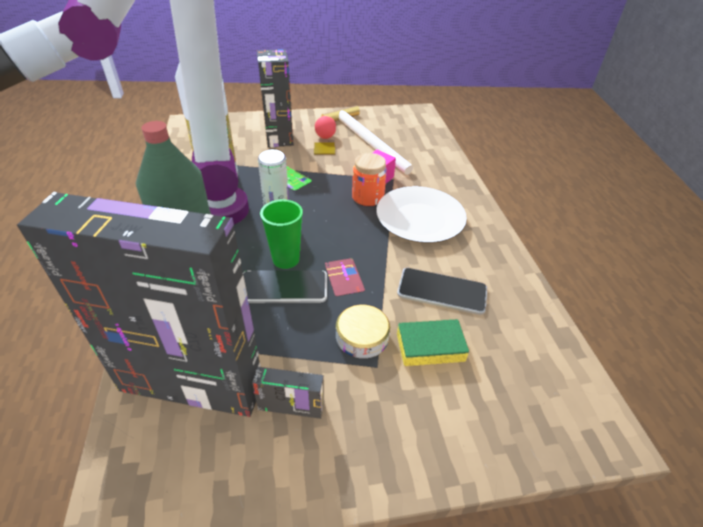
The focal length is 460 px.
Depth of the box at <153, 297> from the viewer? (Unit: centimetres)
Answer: 48.2 cm
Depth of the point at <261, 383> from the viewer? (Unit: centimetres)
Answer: 59.2 cm
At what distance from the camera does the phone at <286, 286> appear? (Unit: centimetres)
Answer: 80.2 cm
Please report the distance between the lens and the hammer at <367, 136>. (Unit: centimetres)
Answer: 116.9 cm
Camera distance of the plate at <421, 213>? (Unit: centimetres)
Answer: 97.1 cm
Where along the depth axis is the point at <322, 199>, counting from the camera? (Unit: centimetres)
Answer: 100.4 cm
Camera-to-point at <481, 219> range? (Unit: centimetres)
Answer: 97.1 cm
